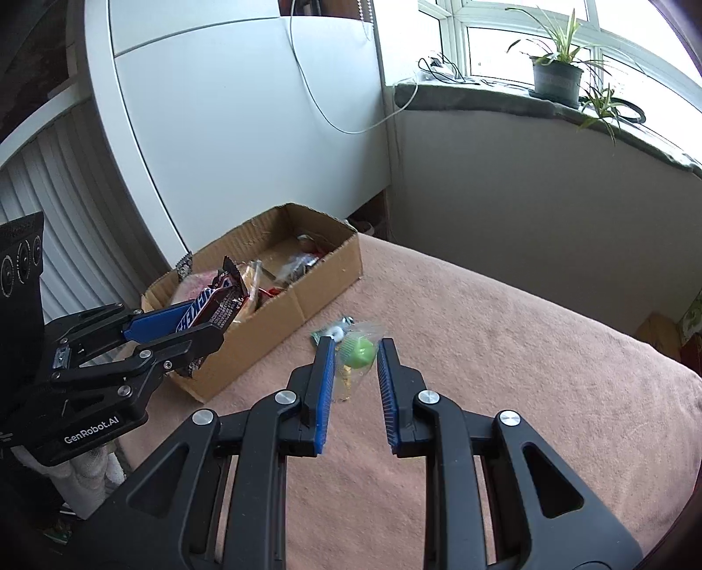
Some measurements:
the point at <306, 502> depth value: 15.6 centimeters
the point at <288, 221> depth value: 40.9 centimeters
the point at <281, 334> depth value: 27.1 centimeters
